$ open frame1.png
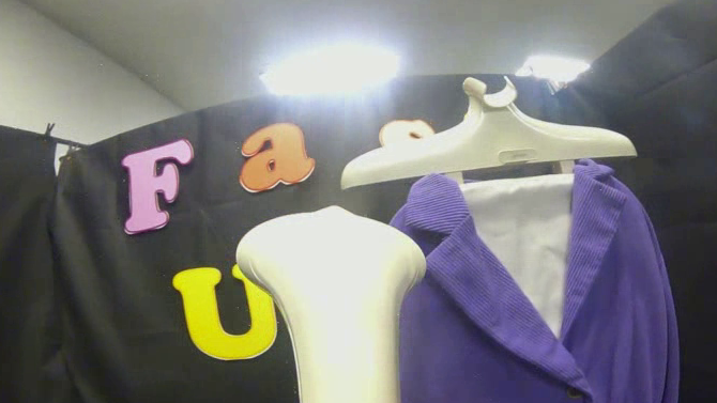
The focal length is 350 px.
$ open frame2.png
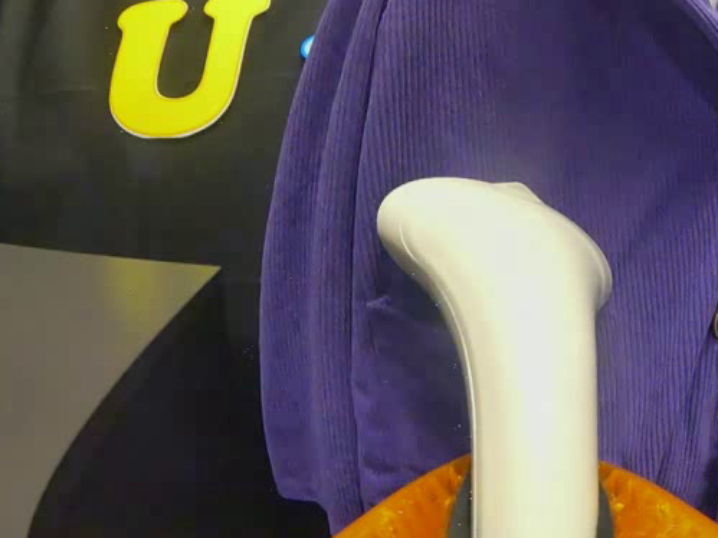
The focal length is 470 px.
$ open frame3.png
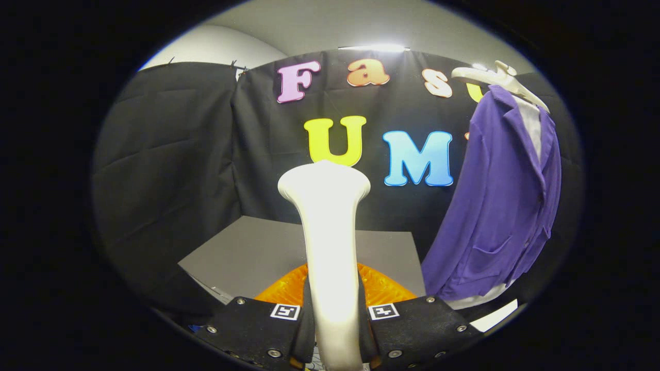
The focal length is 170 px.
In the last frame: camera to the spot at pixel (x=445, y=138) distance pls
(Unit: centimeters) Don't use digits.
sixty-seven centimetres
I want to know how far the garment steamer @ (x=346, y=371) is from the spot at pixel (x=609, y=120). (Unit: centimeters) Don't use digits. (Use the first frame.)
one hundred five centimetres
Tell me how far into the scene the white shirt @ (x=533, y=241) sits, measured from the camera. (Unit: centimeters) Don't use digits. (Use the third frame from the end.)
thirty-two centimetres
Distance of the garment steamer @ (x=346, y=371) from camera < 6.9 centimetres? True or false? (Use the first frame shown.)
false
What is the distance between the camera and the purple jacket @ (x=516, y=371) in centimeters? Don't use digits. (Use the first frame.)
twenty-six centimetres
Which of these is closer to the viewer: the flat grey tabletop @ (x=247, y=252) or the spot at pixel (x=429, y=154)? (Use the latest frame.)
the flat grey tabletop @ (x=247, y=252)
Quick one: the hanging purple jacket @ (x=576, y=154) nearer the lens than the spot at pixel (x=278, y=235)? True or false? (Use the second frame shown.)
true
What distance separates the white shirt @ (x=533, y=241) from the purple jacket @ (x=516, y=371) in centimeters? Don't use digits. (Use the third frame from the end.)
fifteen centimetres
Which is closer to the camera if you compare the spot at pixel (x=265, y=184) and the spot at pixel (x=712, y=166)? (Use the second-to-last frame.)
the spot at pixel (x=712, y=166)
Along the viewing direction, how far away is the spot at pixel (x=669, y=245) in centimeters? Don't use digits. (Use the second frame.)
nineteen centimetres
